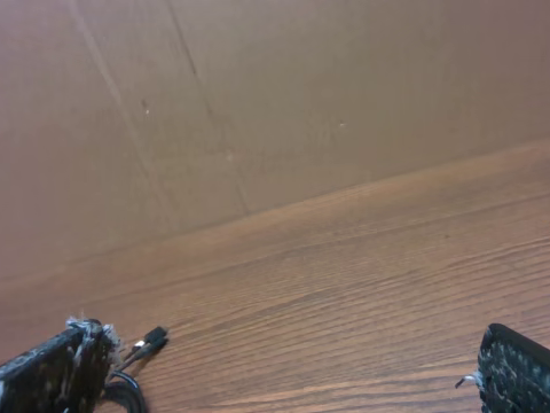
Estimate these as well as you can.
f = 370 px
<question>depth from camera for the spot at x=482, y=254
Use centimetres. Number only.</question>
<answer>37.0</answer>
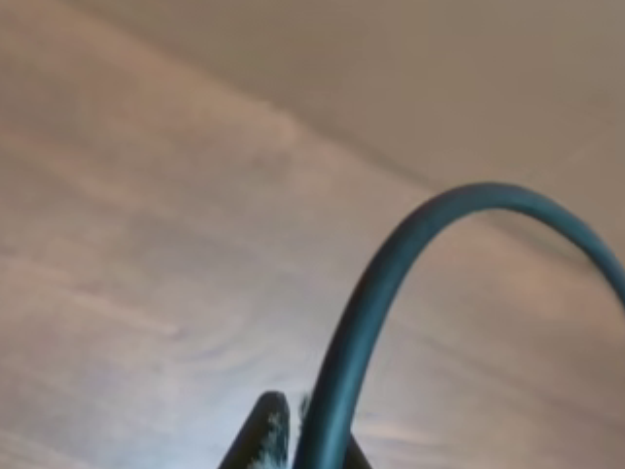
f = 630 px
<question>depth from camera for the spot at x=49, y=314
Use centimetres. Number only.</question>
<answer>49.8</answer>
